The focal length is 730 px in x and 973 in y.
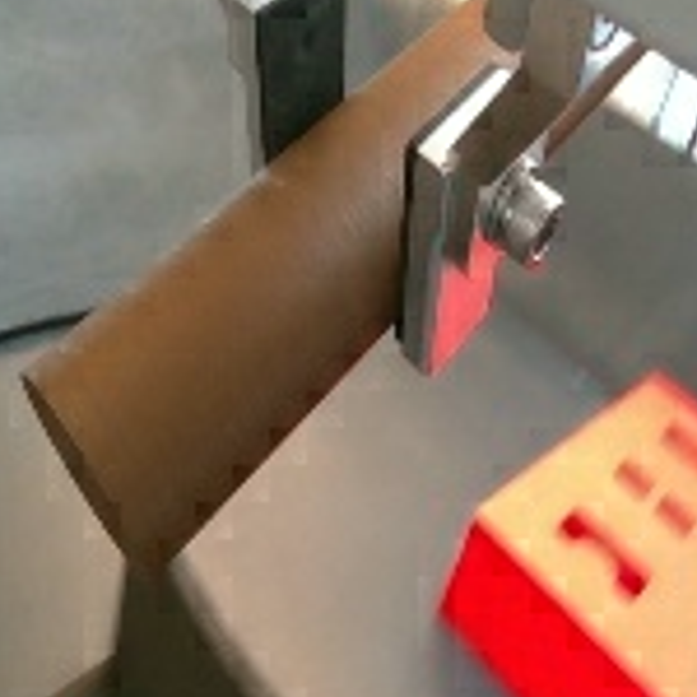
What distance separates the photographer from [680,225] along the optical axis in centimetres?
53.5

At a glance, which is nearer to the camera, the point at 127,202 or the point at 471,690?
the point at 471,690

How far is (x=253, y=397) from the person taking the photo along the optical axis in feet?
0.382

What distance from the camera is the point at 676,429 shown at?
1.467ft

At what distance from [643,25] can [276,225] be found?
69 mm

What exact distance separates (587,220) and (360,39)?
0.801 ft

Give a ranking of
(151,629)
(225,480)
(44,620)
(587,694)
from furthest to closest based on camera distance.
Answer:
(587,694)
(44,620)
(151,629)
(225,480)

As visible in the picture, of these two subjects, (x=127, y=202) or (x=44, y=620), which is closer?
(x=44, y=620)

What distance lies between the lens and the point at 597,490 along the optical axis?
0.370 m

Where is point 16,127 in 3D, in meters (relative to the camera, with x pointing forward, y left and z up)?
(0.399, 0.184, 0.092)

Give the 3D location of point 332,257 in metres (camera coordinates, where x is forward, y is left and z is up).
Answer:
(0.124, 0.003, 0.011)

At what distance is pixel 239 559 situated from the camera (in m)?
0.331

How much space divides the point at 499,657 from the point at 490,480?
12.1cm

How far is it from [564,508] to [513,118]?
0.262 m

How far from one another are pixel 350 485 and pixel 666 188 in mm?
310

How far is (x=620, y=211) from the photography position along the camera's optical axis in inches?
21.92

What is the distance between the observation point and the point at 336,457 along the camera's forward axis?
40.5 cm

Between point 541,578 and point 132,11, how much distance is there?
1.191 ft

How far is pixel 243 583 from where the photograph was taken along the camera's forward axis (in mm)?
322

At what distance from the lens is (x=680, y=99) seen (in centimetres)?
57.4

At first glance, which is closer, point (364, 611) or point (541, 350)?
point (364, 611)

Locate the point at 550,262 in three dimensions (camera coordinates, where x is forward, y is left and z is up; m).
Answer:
(0.587, -0.161, 0.051)

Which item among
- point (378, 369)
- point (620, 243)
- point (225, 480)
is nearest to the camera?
point (225, 480)
